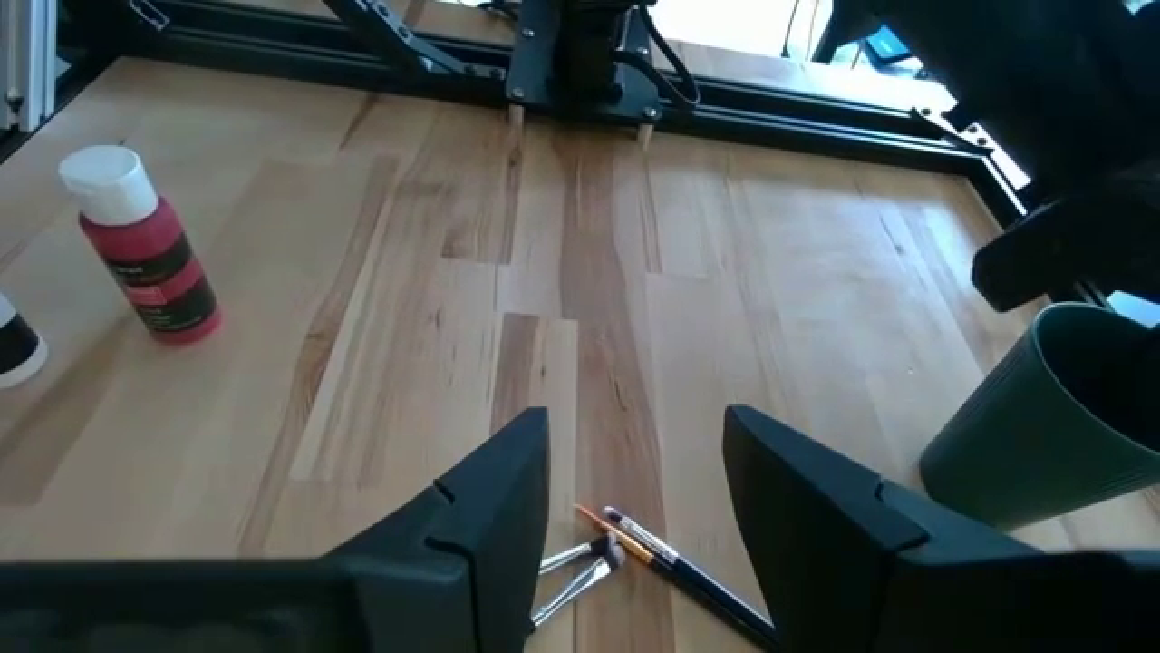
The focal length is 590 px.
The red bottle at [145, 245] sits 9.9 inches from the camera.
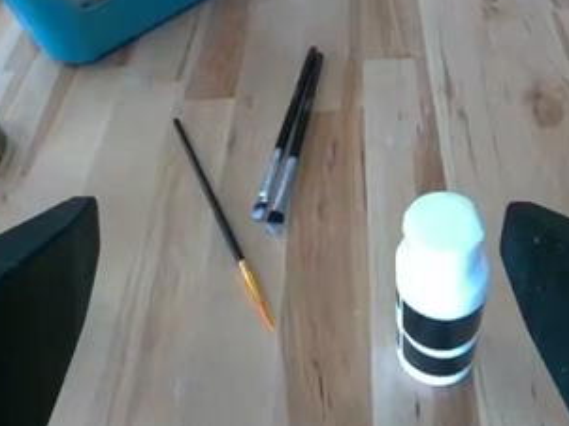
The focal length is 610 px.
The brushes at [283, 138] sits 15.2 inches from the camera.
